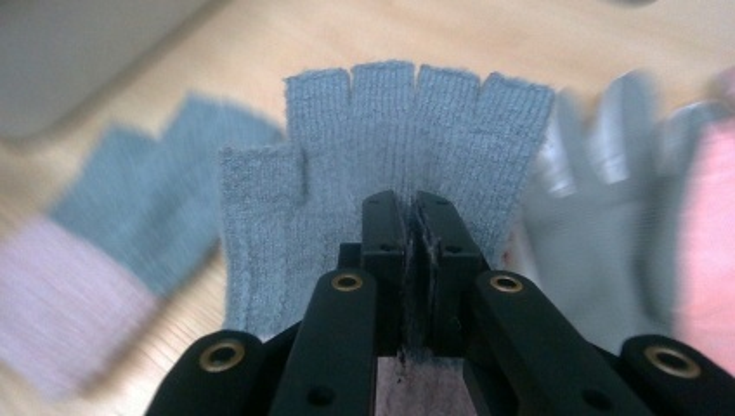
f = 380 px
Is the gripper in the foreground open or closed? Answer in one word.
Closed
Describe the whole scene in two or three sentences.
A black gripper reaches in from the bottom of the view, in front of a blue-grey knitted glove with short, cut-off fingers. Another knitted piece in blue-grey and pale pink lies to the left, and a grey glove and something pink are on the right. They are all on a light wooden-looking surface, and the background is blurry.
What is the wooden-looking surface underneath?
The gloves are lying on the light wooden-looking surface.
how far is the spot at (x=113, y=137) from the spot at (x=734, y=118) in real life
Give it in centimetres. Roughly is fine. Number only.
36
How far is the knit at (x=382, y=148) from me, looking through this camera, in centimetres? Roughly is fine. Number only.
11
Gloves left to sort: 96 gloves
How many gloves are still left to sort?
96 gloves
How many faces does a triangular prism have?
Five faces
